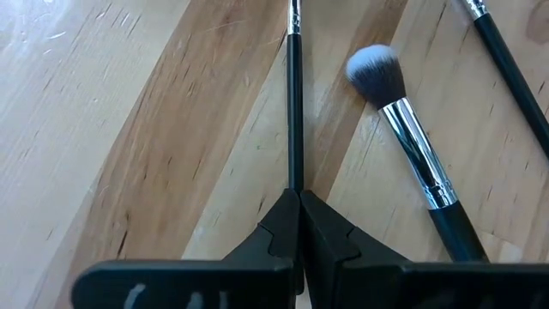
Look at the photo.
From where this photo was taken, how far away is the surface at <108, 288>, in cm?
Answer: Approx. 3.5cm.
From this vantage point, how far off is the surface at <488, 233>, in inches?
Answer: Approx. 3.9in.
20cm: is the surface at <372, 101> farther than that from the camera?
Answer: Nope.
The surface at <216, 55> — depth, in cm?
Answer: Approx. 9.7cm.
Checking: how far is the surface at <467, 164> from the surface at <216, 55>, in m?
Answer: Approx. 0.098m.
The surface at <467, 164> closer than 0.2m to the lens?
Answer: Yep.
